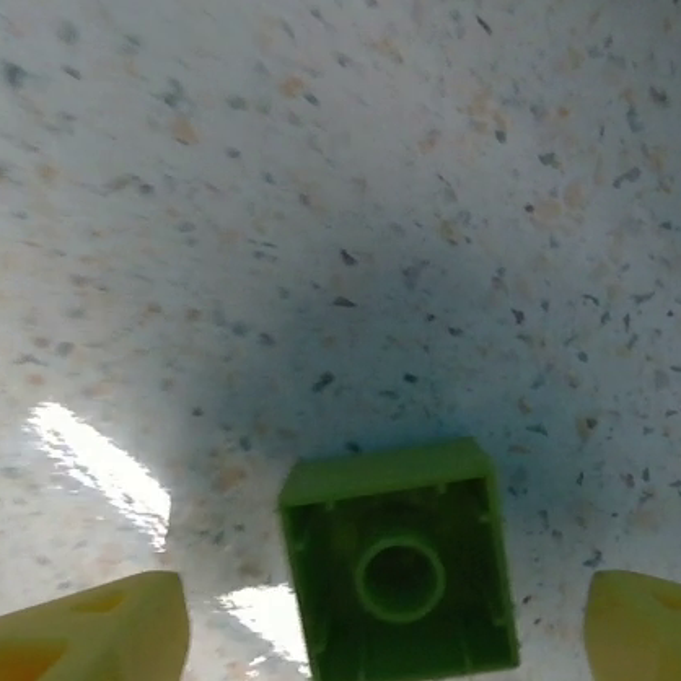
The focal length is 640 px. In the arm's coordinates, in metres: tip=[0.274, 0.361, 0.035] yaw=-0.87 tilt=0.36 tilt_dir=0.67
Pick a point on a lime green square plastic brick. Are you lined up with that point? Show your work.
Lime green square plastic brick: at (401, 562)
Where the gripper would land: (384, 595)
Offset right in the image ≈ 0.003 m
Offset up in the image ≈ 0.003 m
Image right, in the arm's axes = (cos(yaw), sin(yaw)) = (cos(-0.87), sin(-0.87)) = (0.645, -0.764)
Image up, in the arm's axes = (-sin(yaw), cos(yaw)) = (0.764, 0.645)
Move = offset right × image right + offset up × image up = 0.003 × (0.645, -0.764) + 0.003 × (0.764, 0.645) = (0.004, 0.000) m
Goal = tip + move = (0.274, 0.361) + (0.004, 0.000) = (0.278, 0.361) m
Length of the move = √(0.004² + 0.000²) = 0.004 m
Lined up (within 0.02 m)? 0.004 < 0.02, so yes
